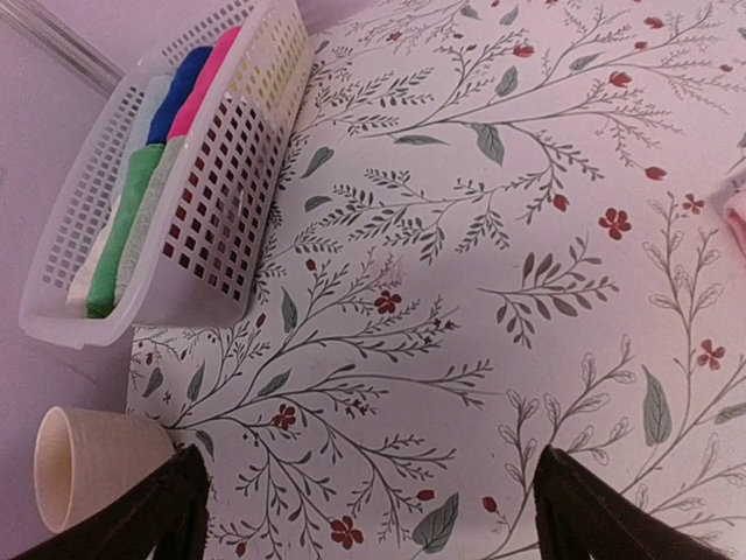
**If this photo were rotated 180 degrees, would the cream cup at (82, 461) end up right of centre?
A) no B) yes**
B

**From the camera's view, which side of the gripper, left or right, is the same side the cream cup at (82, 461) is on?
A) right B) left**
B

